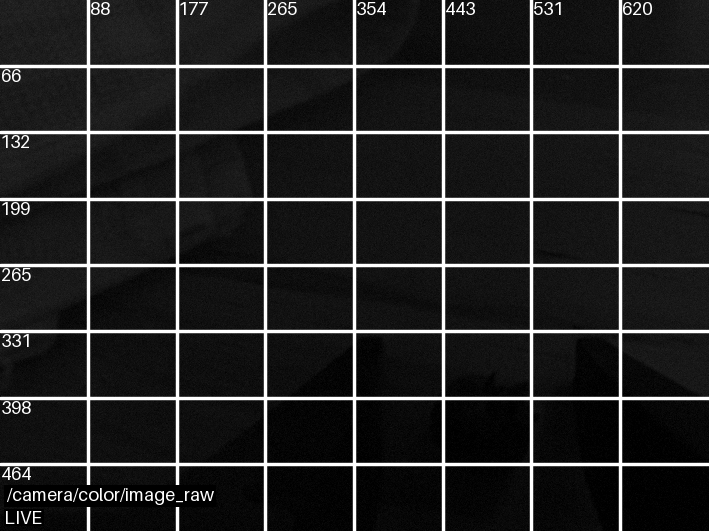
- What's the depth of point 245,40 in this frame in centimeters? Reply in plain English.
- The camera is separated from point 245,40 by 11.1 centimetres.
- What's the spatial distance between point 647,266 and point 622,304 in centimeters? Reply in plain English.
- A straight line from point 647,266 to point 622,304 would be 0.9 centimetres long.
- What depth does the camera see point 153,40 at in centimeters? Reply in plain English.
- Point 153,40 lies at roughly 11.6 centimetres from the camera.
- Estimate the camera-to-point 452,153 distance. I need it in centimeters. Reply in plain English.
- Looking through the camera, point 452,153 is about 12.7 centimetres away.
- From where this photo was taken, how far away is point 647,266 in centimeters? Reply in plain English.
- Relative to the camera, point 647,266 sits at a depth of 11.7 centimetres.
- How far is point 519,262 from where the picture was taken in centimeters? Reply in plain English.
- The distance from the camera to point 519,262 is 11.9 centimetres.
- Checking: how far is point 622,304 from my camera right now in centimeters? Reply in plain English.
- The range from the camera to point 622,304 is 11.4 centimetres.
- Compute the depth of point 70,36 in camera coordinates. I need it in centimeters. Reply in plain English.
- Looking through the camera, point 70,36 is about 11.5 centimetres away.
